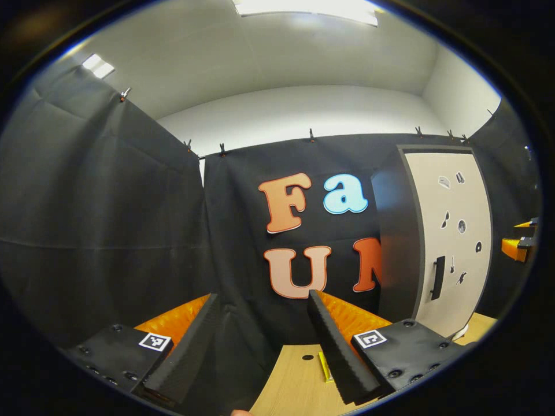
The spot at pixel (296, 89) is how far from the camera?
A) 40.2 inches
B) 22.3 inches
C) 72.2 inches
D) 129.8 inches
C
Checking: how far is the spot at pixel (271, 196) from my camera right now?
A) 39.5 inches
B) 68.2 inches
A
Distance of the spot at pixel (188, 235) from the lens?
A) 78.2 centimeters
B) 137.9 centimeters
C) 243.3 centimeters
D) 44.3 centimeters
A
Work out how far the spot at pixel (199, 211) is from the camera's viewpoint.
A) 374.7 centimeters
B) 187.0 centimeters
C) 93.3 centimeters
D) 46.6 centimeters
C
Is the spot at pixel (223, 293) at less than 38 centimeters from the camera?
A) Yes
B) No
B
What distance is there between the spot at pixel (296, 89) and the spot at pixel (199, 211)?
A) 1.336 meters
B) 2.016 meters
B
